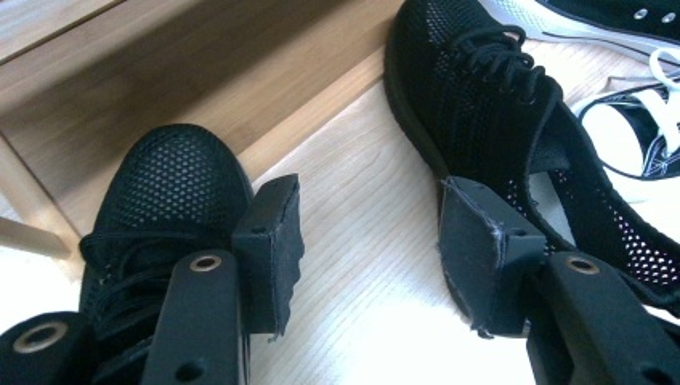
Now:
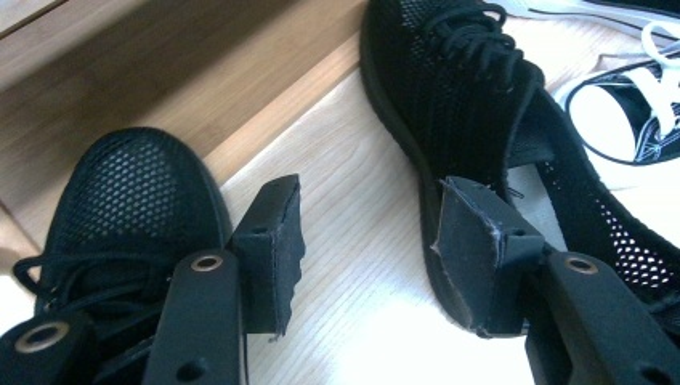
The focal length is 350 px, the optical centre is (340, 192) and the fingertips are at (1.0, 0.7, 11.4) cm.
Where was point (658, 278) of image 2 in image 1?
[668, 276]
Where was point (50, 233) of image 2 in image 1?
[99, 216]
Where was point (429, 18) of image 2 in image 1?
[453, 36]
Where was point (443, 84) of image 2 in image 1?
[467, 95]
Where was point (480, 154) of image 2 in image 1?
[502, 161]
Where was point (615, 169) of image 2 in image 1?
[624, 182]
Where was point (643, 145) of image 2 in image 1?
[651, 161]
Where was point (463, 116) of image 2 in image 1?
[486, 126]
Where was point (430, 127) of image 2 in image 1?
[453, 135]
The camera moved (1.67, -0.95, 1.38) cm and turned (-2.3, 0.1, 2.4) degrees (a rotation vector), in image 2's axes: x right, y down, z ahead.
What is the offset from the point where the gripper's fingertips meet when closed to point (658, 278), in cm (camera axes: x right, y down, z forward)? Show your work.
Same point in image 1: (668, 276)
Lens distortion: small
Corrected for the turn = (668, 276) rotated by (2.3, -0.1, -2.4) degrees = (667, 248)
Disparity in y = 248 - 278 = -30 px
Pixels from centre = 248 - 192 = 56 px
Depth = (focal length * move down - pixels from centre * move ahead) / disparity = (350 * (-0.95) - 56 * 1.38) / (-30) = (-332.5 - 77.28) / (-30) = -409.78 / (-30) = 13.7 cm
Right of the camera ≈ 12.6 cm
Down from the camera ≈ 3.4 cm
From the fingertips = (right, down, depth) - fingertips = (12.6, 3.4, 13.7) - (1.0, 0.7, 11.4) = (11.6, 2.7, 2.3) cm
If I closed now, would that point be between the fingertips? no
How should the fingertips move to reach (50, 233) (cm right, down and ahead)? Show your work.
Same point in image 1: (99, 216)
Lens distortion: small
Corrected for the turn = (99, 216) rotated by (2.3, -0.1, -2.4) degrees = (100, 212)
Disparity in x = 100 - 50 = 50 px
Pixels from centre = 100 - 340 = -240 px
Depth = (focal length * move right - pixels from centre * move ahead) / disparity = (350 * 1.67 - (-240) * 1.38) / 50 = (584.5 - (-331.2)) / 50 = 915.7 / 50 = 18.3 cm
Right of the camera ≈ -15.4 cm
Down from the camera ≈ 2.1 cm
From the fingertips = (right, down, depth) - fingertips = (-15.4, 2.1, 18.3) - (1.0, 0.7, 11.4) = (-16.4, 1.4, 6.9) cm
If I closed now, would that point be between the fingertips? no
